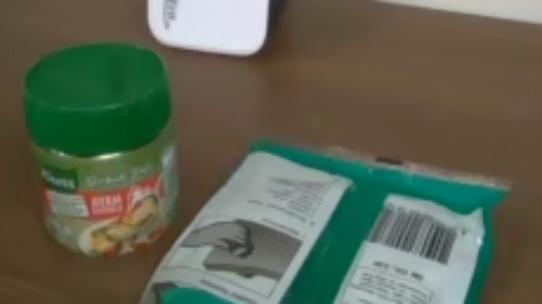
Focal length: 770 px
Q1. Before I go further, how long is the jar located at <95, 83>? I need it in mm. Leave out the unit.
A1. 98

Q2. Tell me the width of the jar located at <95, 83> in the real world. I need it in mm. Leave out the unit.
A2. 62

